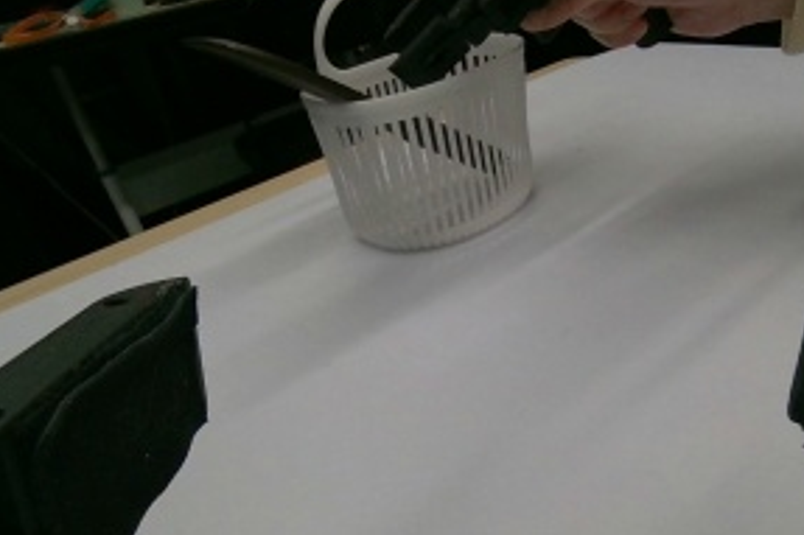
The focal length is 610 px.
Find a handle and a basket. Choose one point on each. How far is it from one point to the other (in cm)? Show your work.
Handle: pixel (323, 12), depth ≈ 35.5 cm
Basket: pixel (427, 152), depth ≈ 32.7 cm
Offset in the image plane ≈ 10.9 cm
Depth offset = 35.5 − 32.7 = 2.8 cm
Total distance = √(offset in the image plane² + depth offset²) = √(10.9² + 2.8²) = 11.3 cm
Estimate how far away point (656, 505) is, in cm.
19.5
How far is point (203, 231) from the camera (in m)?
0.446
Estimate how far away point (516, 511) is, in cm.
20.2
